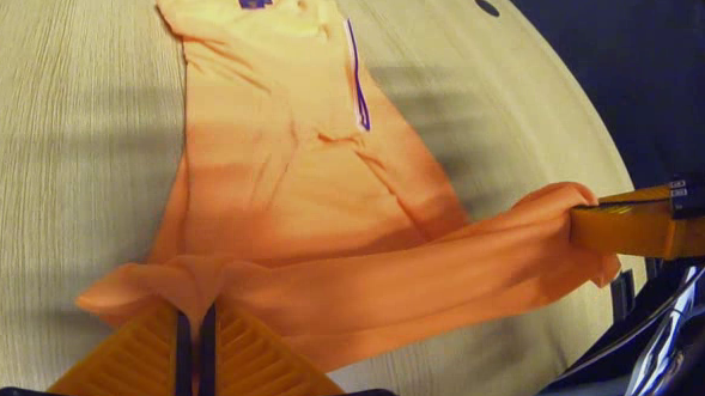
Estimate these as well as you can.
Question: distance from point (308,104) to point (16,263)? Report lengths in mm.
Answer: about 289 millimetres

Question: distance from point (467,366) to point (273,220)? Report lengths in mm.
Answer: about 241 millimetres

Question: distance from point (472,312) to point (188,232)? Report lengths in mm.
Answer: about 221 millimetres

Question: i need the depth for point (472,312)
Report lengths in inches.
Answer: about 10.5 inches

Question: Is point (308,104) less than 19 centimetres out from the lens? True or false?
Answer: false

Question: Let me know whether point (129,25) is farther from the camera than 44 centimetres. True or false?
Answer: false

